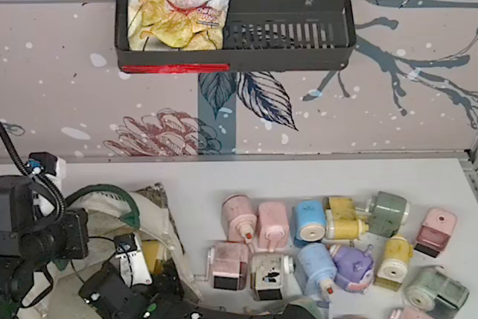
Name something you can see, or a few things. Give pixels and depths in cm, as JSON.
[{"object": "cream pencil sharpener", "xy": [272, 273], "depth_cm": 97.7}, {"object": "pink square pencil sharpener", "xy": [435, 229], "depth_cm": 103.2}]
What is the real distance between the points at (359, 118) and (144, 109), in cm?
48.0
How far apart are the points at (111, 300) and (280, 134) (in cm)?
62.4
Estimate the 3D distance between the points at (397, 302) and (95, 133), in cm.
73.4
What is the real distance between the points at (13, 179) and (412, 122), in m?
0.923
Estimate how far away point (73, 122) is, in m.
1.204
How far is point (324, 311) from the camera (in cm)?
96.4
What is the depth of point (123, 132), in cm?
123.1
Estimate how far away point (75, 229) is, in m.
0.728
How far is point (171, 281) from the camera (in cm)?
94.7
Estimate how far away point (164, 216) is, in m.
0.923
